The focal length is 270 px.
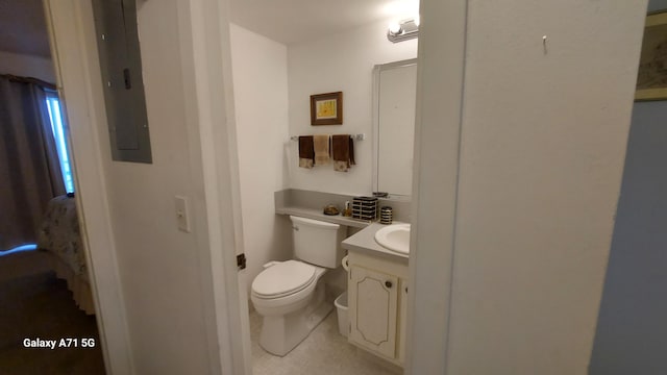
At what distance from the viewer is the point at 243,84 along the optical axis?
1952mm

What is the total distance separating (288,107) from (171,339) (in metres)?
1.82

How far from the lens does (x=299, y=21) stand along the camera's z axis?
179 centimetres

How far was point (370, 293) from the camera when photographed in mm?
1500

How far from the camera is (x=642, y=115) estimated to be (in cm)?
71

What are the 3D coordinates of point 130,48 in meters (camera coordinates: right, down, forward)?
(-0.69, -0.48, 0.91)

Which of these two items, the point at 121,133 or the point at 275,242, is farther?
the point at 275,242

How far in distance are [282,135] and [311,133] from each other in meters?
0.26

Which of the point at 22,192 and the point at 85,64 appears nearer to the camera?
the point at 85,64

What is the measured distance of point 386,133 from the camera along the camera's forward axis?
1899mm

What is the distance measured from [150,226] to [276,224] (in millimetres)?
1350

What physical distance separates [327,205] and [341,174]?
0.94 feet

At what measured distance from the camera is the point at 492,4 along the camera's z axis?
39cm

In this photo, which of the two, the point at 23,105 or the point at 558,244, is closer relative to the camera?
the point at 558,244

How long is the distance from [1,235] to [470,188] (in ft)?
16.4

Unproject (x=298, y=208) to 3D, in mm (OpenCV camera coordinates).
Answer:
(-304, 186, 2318)

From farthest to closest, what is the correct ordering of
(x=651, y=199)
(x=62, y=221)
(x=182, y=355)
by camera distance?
(x=62, y=221), (x=182, y=355), (x=651, y=199)

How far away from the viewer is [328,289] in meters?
2.26

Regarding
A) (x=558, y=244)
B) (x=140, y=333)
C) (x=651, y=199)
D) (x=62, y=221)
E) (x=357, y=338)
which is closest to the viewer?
(x=558, y=244)

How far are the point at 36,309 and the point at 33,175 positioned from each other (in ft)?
6.73

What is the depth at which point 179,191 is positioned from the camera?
860 millimetres

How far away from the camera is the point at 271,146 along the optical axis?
2230 mm

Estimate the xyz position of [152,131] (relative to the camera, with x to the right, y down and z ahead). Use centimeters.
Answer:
(-62, -19, 91)
